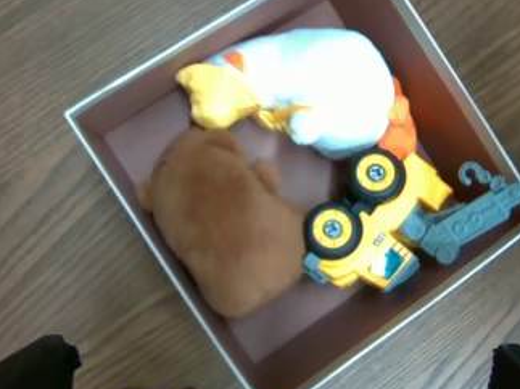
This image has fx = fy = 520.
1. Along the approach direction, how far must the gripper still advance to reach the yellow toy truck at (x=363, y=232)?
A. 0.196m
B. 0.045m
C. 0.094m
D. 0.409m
A
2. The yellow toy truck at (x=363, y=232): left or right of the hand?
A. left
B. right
B
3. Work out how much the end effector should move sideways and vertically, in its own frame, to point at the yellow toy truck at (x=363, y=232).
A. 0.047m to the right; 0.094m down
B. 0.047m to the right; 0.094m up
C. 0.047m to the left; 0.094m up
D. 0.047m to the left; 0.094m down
A
